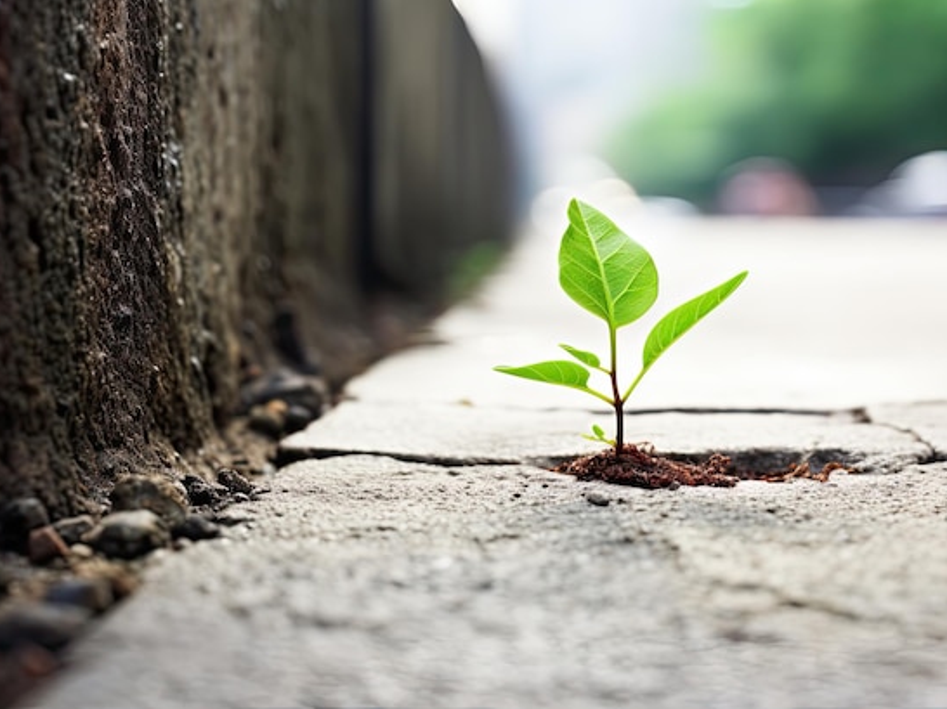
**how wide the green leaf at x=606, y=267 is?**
approx. 32 mm

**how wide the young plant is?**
approx. 83 mm

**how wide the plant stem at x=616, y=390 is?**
approx. 3 mm

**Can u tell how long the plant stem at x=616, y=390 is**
approx. 49 mm

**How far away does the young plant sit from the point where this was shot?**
approx. 699 mm

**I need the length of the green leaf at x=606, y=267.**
approx. 49 mm

